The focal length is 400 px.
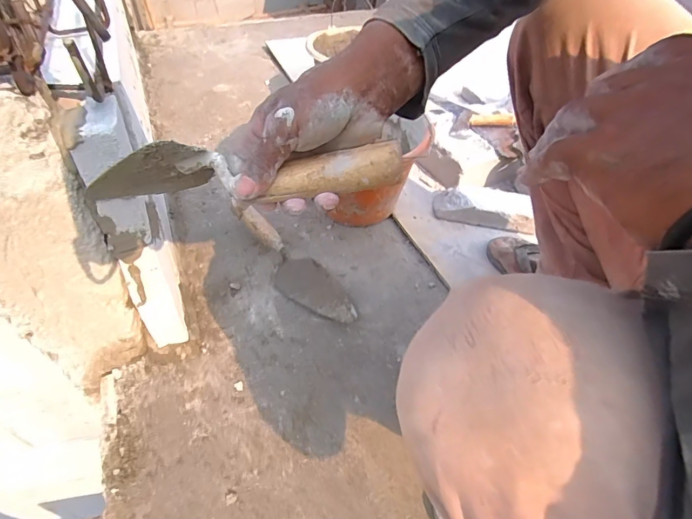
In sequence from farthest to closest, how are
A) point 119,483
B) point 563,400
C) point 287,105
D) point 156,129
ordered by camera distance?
point 156,129, point 119,483, point 287,105, point 563,400

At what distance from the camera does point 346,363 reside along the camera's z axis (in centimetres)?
58.8

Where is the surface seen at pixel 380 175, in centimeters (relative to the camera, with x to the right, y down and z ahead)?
(2.3, -6.0, 29.3)

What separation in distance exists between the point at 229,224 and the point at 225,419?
383 mm

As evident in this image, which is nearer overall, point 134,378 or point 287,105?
point 287,105

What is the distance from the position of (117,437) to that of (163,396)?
2.71 inches

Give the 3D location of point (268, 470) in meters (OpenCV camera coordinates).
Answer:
(-0.094, 0.252, 0.472)

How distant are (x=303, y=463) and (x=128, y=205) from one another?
35.7 cm

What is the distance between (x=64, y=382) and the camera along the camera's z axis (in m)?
0.538

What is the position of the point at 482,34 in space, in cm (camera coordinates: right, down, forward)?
(10.6, -17.8, 32.9)

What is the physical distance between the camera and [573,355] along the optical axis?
0.512ft

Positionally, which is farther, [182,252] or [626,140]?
[182,252]

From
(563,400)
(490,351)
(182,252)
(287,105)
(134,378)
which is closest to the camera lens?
(563,400)

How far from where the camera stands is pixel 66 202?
1.080ft

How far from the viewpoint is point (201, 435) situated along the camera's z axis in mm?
491

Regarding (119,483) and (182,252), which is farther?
(182,252)

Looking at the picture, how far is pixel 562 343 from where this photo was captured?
0.160m

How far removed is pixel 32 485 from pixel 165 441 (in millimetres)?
630

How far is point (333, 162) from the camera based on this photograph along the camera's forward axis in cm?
29.6

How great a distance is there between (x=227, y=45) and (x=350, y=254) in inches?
47.19

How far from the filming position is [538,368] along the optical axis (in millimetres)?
158

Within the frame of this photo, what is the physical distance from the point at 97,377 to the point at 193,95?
90.7cm

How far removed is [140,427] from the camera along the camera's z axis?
0.483 meters
